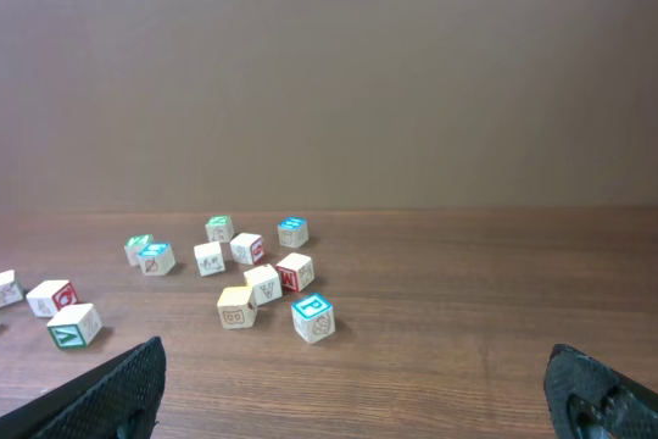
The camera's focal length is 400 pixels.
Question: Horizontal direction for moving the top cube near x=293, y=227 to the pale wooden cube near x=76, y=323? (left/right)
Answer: left

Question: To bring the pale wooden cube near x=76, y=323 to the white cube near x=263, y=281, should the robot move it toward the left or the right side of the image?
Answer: right

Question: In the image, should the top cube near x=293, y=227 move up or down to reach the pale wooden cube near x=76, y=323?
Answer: down

